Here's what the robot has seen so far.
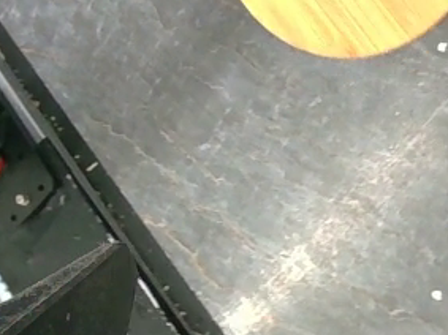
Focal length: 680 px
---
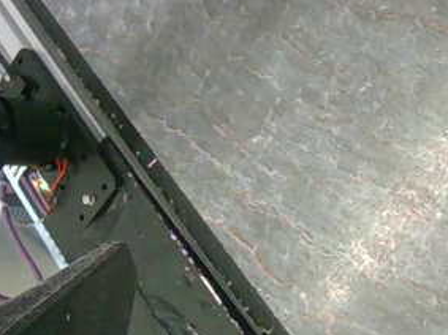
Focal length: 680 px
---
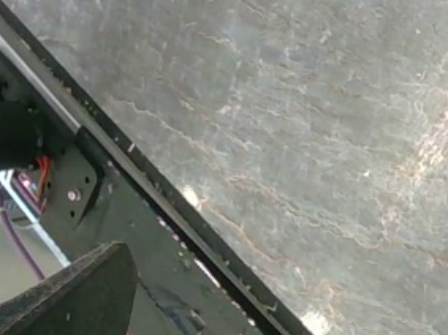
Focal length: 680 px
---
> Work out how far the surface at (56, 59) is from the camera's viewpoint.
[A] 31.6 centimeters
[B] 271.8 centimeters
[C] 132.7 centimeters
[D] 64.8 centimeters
D
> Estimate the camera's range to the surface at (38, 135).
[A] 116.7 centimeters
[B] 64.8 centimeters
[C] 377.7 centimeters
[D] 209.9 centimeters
B
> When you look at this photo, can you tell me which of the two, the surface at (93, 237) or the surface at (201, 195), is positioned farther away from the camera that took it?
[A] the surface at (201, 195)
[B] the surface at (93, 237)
B
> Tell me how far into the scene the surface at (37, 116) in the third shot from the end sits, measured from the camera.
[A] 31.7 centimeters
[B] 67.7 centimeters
B
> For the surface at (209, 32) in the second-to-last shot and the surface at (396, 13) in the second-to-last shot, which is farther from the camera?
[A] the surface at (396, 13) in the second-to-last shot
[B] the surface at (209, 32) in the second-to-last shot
B
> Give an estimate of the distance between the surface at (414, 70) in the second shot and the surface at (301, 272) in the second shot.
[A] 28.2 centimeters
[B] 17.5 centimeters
B
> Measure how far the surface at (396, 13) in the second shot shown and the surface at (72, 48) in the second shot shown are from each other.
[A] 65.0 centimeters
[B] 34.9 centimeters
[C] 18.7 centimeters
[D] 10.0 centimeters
B
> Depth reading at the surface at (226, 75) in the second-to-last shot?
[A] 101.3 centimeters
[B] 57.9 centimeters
B
